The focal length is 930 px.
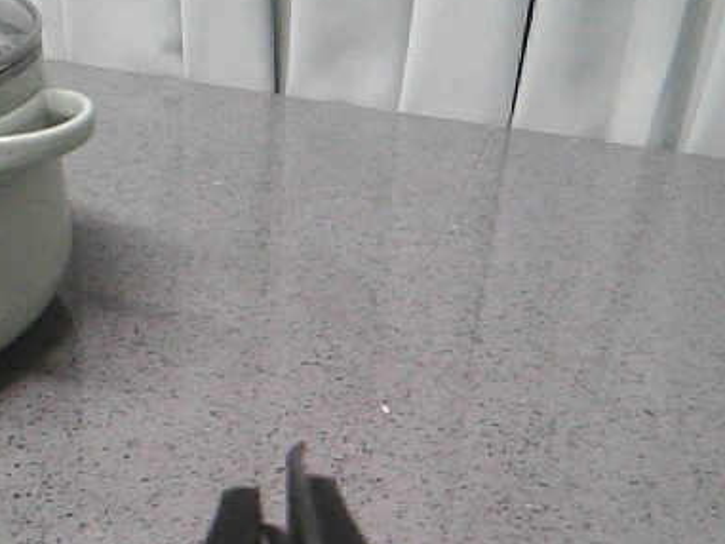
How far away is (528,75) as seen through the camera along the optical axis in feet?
2.46

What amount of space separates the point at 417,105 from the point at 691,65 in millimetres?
203

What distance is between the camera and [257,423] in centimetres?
40.2

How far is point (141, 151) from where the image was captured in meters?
0.67

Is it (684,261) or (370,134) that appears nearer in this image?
(684,261)

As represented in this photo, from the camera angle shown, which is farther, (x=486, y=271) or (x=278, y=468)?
(x=486, y=271)

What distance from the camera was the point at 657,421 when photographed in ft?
1.41

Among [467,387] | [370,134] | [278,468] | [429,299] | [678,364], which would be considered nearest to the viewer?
[278,468]

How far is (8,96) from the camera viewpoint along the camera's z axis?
36.3 cm

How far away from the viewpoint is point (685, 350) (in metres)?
0.49

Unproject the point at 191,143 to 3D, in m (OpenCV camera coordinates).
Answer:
(-0.126, -0.095, 0.686)

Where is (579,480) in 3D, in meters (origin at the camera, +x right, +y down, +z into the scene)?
(0.087, 0.084, 0.390)

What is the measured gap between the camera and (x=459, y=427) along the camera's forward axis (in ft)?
1.35

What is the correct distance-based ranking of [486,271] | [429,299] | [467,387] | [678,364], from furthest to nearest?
[486,271], [429,299], [678,364], [467,387]

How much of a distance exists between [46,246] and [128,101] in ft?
1.22

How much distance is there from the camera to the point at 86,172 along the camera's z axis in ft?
2.06

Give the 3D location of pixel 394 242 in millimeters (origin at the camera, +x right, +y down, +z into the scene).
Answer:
(19, -18, 569)

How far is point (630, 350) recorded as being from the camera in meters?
0.48

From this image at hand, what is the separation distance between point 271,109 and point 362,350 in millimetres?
359

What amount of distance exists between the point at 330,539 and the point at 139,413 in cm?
31.9

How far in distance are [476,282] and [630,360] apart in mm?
95

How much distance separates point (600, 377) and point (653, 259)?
0.471ft

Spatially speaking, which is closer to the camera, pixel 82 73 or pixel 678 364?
pixel 678 364
